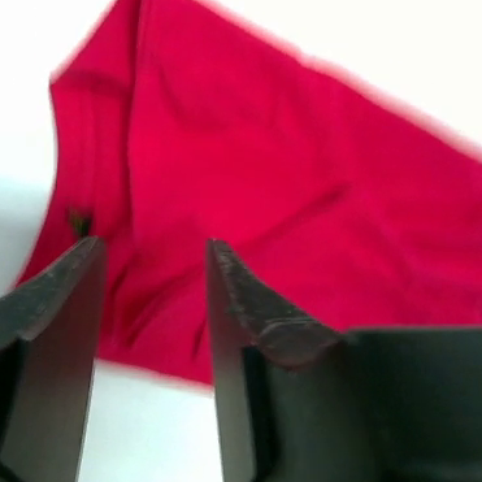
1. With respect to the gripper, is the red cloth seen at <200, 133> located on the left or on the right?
right
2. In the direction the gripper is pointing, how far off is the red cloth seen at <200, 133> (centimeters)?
12.3 cm
